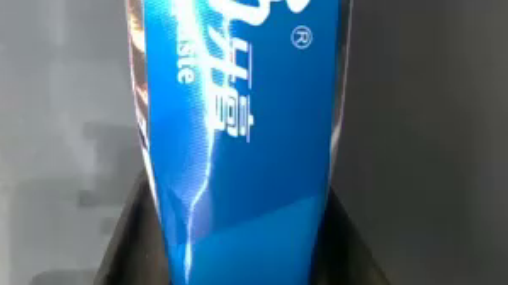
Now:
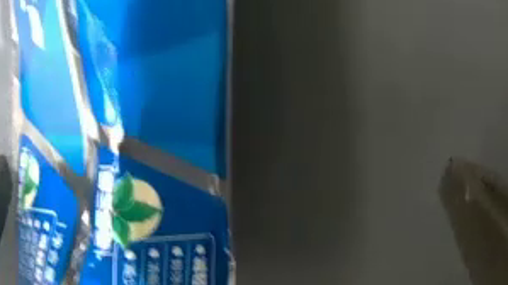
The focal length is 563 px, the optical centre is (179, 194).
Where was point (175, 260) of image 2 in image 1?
moved
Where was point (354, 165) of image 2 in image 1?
[385, 243]
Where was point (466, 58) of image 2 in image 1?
[481, 153]
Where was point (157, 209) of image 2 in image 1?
moved
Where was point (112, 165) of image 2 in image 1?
moved
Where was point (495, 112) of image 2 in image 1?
[505, 200]
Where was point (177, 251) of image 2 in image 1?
moved
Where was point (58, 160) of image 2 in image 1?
moved
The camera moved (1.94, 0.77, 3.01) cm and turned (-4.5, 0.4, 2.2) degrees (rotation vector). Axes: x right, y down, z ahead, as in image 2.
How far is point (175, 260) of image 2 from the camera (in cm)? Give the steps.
Match in image 1: it moved, so can't triangulate
Depth by eye ≈ 9.4 cm
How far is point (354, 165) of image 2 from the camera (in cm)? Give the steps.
Match in image 1: (385, 243)
Lens distortion: small
Corrected for the turn = (385, 243) rotated by (4.5, -0.4, -2.2) degrees = (381, 191)
Parallax in x = 381 - 354 = 27 px
Pixels from centre = 381 - 179 = 202 px
Depth = (focal length · move right - pixels from centre · move ahead) / parallax = (563 · 1.94 - 202 · 3.01) / 27 = (1092.22 - 608.02) / 27 = 484.2 / 27 = 17.9 cm
